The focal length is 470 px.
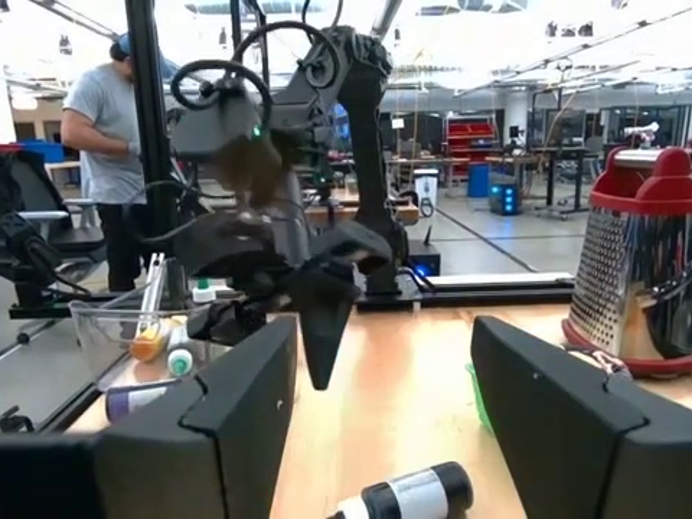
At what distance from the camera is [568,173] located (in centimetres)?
600.8

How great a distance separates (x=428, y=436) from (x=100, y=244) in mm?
2875

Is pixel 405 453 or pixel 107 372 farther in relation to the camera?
pixel 107 372

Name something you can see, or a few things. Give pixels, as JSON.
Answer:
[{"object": "person", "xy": [107, 123]}]

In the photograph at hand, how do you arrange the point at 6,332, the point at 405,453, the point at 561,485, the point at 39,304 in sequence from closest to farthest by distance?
the point at 561,485 < the point at 405,453 < the point at 39,304 < the point at 6,332

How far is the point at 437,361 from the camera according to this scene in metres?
0.595

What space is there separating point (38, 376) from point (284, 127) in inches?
99.83

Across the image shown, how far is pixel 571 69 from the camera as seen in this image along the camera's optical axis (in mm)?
5467

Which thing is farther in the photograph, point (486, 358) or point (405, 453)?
point (405, 453)

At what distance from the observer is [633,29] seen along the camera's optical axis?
5222mm

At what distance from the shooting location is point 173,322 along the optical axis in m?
0.578

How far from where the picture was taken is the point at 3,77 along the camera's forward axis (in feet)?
15.438

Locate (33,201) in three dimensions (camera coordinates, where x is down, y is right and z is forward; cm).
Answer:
(-34.4, -183.9, 273.7)

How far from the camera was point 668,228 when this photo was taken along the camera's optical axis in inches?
19.73

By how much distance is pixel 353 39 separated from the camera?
547mm

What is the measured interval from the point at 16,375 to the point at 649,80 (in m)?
6.580

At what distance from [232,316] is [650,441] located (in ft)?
1.184

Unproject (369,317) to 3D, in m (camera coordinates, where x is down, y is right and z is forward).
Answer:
(0.093, 0.038, 0.749)
